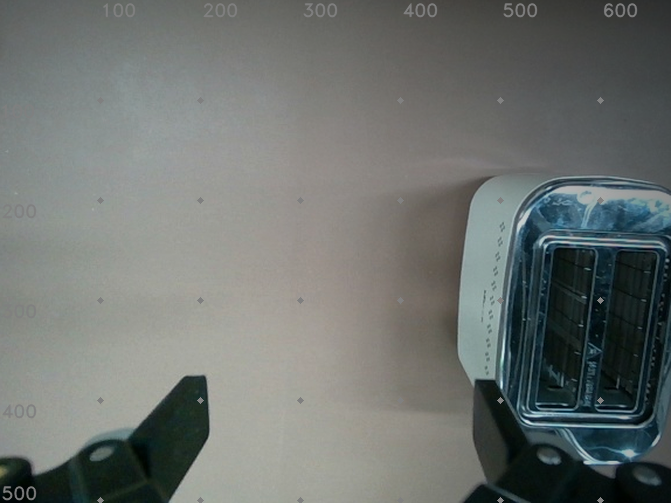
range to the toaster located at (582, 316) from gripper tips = 28.9cm
